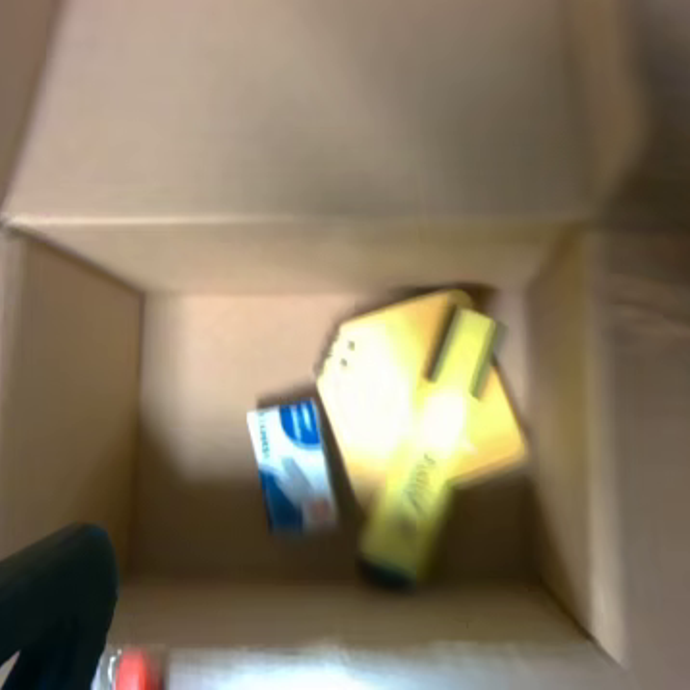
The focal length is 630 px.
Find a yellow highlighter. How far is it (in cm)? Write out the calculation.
Pixel: (409, 509)
Edge pixels: (384, 582), (479, 313)
Span in the image = √((479 - 384)² + (582 - 313)²) = 285 px
True span ≈ 11.6 cm
Distance from the camera = focal length · true span / span in the image = 630 · 11.6 / 285 = 25.6 cm
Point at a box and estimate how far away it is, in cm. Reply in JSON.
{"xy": [247, 160], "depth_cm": 21.1}
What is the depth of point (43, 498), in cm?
21.4
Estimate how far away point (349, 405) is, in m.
0.272
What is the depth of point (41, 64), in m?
0.221
